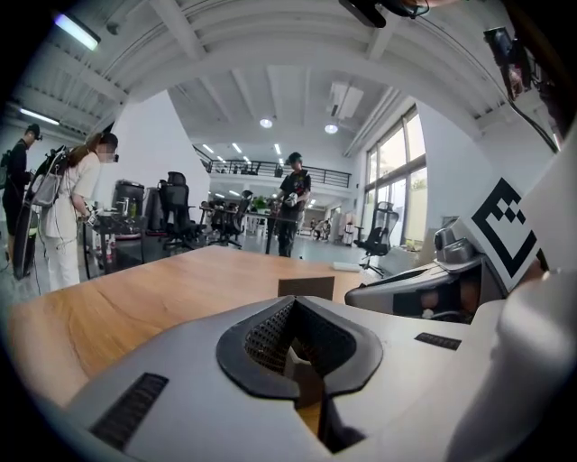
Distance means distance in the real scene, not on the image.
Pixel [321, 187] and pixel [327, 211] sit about 1.12m from each other.
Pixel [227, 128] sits 5.20m from the camera.
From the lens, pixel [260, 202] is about 1.72m away.
